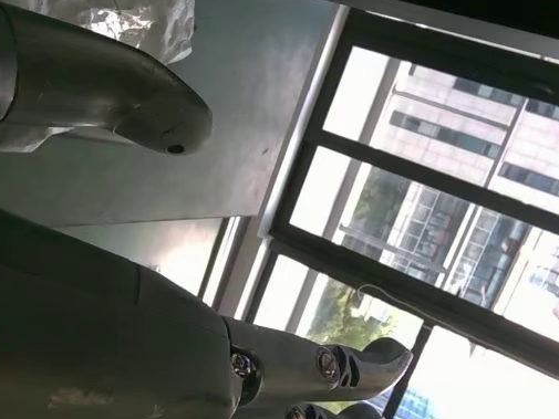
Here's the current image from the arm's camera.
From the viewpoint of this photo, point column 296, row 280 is 9 ft away.
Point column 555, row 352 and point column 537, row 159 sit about 3 ft from each other.
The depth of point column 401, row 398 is 8 ft.
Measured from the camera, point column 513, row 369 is 7 ft away.
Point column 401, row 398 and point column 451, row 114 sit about 5 ft from each other.
